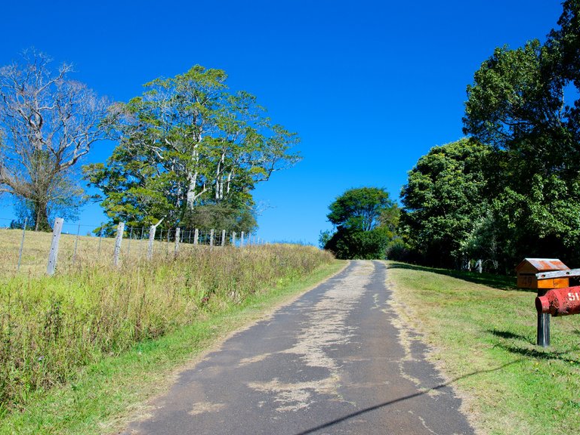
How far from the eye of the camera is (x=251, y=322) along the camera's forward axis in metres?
9.37

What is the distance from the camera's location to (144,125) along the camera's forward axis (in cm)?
4181

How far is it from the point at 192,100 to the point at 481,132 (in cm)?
2843

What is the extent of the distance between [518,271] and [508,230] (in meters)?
16.8

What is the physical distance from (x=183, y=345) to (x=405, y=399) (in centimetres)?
403

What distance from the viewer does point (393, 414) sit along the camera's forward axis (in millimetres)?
4208

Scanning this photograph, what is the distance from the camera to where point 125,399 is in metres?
4.89

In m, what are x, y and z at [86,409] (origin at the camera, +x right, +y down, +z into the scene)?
(-2.07, 1.96, 4.60)

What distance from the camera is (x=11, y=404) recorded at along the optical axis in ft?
16.1

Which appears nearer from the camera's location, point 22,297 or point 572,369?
point 572,369

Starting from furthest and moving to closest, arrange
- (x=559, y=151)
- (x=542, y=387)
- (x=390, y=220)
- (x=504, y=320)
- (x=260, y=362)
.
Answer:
(x=390, y=220) → (x=559, y=151) → (x=504, y=320) → (x=260, y=362) → (x=542, y=387)

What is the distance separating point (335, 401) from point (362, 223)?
61785 mm

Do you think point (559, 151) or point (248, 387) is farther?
point (559, 151)

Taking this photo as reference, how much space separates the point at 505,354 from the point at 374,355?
197 cm

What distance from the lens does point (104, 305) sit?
7.11 m

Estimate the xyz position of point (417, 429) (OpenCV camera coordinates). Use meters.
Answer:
(1.17, 1.94, 3.86)

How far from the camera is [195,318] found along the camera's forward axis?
964 cm

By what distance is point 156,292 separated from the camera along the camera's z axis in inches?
342

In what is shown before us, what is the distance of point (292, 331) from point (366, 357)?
2.27 meters

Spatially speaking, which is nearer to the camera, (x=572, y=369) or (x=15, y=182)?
(x=572, y=369)

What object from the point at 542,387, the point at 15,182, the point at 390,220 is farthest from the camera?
the point at 390,220

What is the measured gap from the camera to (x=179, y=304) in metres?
9.23

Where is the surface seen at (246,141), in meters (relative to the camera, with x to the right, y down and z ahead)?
(-4.21, -7.49, 43.14)
